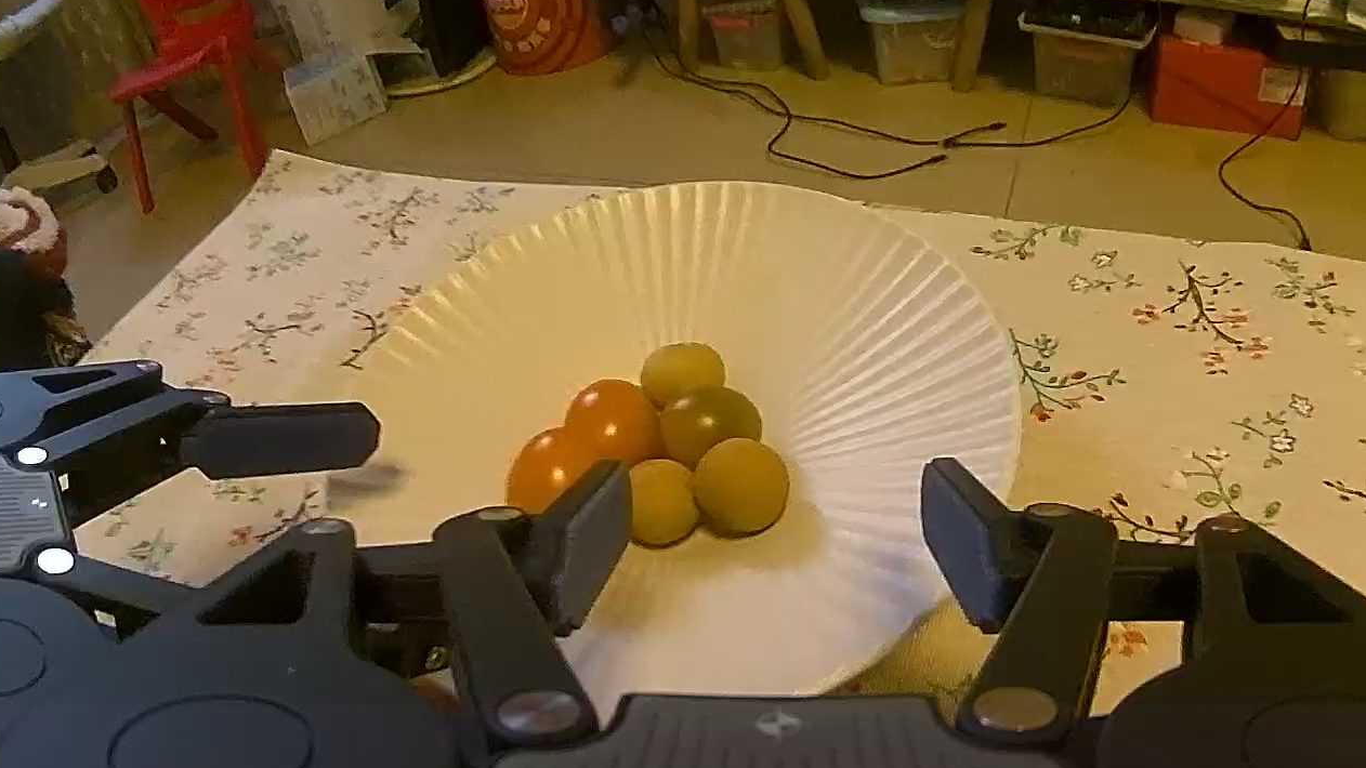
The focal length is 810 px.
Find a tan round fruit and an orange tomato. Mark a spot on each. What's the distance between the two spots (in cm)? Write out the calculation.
Tan round fruit: pixel (741, 478), depth ≈ 22.0 cm
Orange tomato: pixel (609, 414), depth ≈ 23.5 cm
Gap across the image ≈ 4.3 cm
Depth gap = 23.5 - 22.0 = 1.5 cm
Distance = √(gap across the image² + depth gap²) = √(4.3² + 1.5²) = 4.6 cm
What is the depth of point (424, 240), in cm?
39.2
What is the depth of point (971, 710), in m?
0.057
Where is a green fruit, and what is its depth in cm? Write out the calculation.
Position in the image: (700, 420)
Opposite edges: (663, 442), (750, 403)
Size in the image = √((750 - 663)² + (442 - 403)²) = 95 px
Physical size ≈ 2.9 cm
Depth = focal length × physical size / size in the image = 810 × 2.9 / 95 = 24.7 cm
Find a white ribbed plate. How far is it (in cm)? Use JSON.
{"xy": [868, 356], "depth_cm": 26.0}
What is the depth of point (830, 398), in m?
0.259
